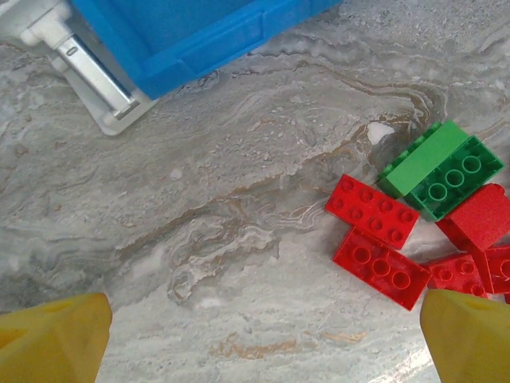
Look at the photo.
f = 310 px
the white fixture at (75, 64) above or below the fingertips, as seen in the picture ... above
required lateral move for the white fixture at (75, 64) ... left
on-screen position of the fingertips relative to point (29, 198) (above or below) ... below
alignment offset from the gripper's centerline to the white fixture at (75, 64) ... left 0.150 m / up 0.057 m
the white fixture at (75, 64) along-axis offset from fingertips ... 0.196 m
